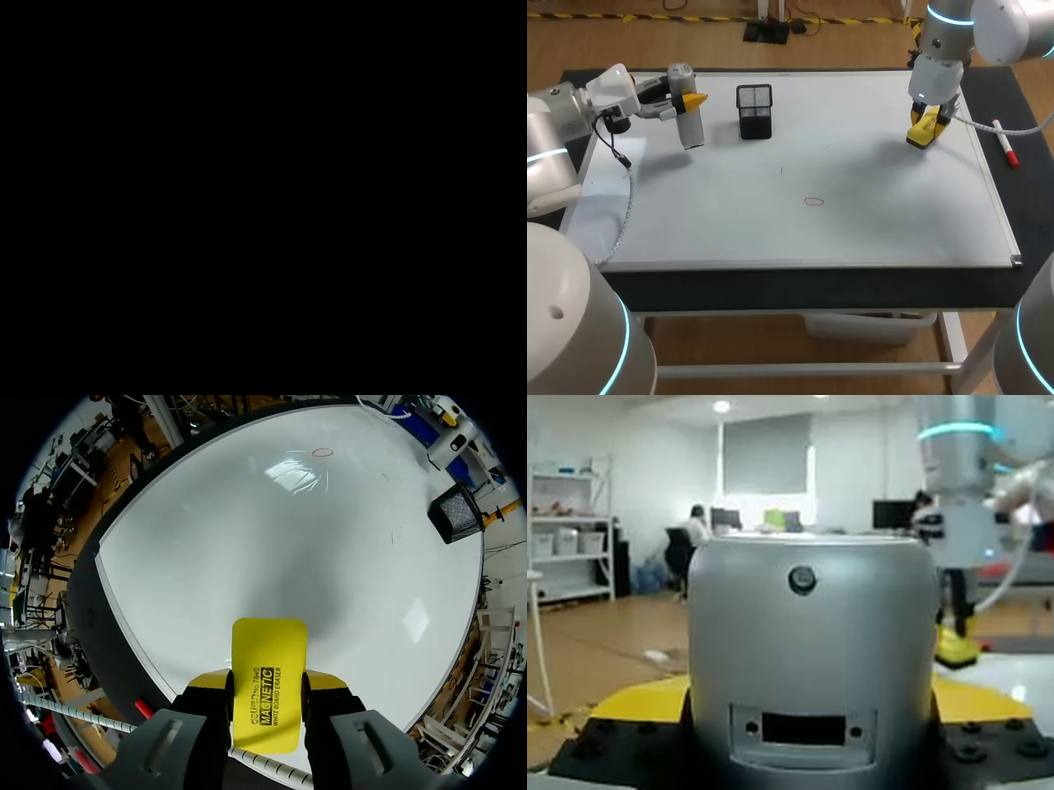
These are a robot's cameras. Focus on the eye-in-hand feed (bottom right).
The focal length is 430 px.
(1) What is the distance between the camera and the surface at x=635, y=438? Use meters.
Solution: 5.091 m.
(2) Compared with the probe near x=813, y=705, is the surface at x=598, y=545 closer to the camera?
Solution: No.
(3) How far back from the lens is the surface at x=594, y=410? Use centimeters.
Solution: 458.1 cm.
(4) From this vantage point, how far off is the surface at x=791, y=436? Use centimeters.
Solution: 520.5 cm.
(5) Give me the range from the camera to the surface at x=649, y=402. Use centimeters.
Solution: 482.6 cm.
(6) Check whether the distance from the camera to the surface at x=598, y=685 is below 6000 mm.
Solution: Yes.
